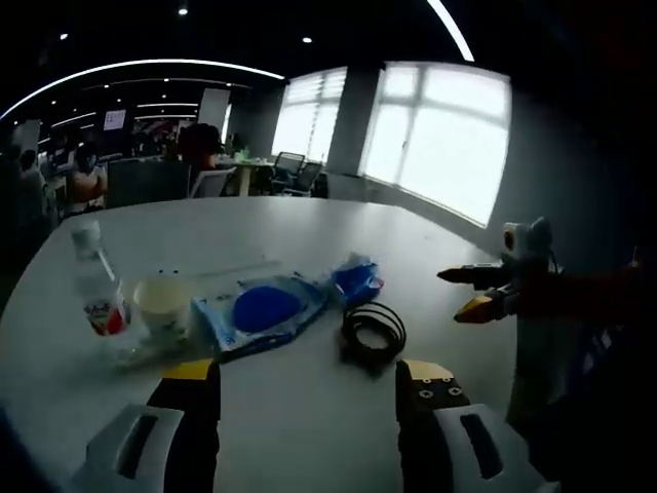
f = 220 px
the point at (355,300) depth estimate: 37.6 centimetres
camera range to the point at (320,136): 299.8 centimetres
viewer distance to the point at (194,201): 71.7 centimetres
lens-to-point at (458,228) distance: 171.4 centimetres
